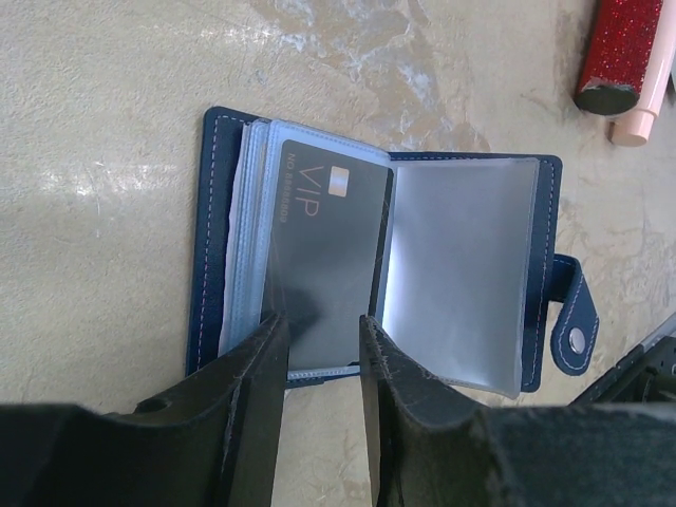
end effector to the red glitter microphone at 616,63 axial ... 202 mm.
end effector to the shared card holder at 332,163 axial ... 51 mm.
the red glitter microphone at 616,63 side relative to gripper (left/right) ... Right.
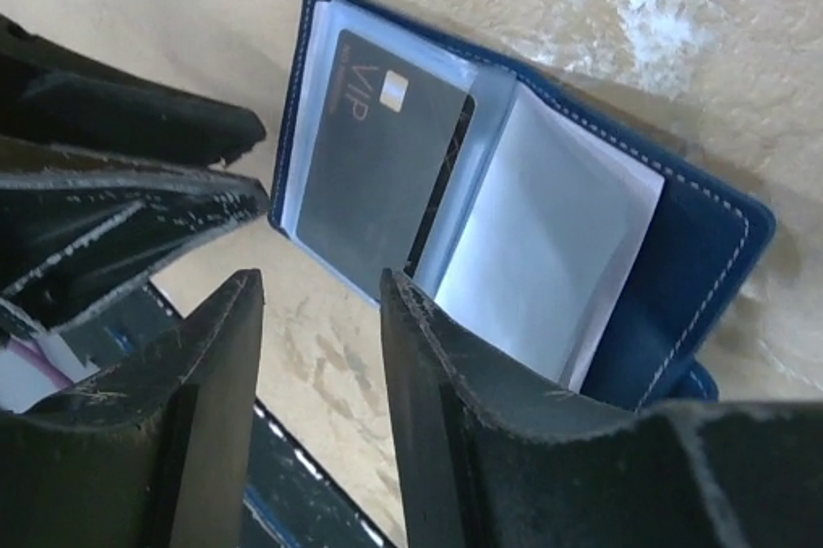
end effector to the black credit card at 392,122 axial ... 65 mm.
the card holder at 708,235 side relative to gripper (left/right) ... Right.
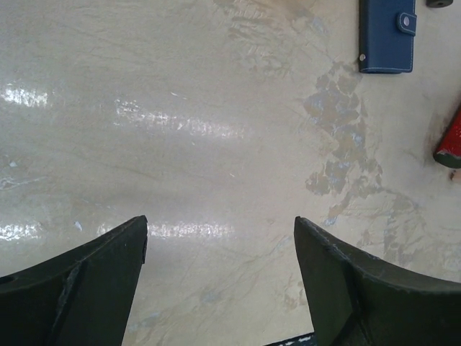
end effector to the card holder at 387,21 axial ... 242 mm.
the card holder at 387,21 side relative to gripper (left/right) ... Right.
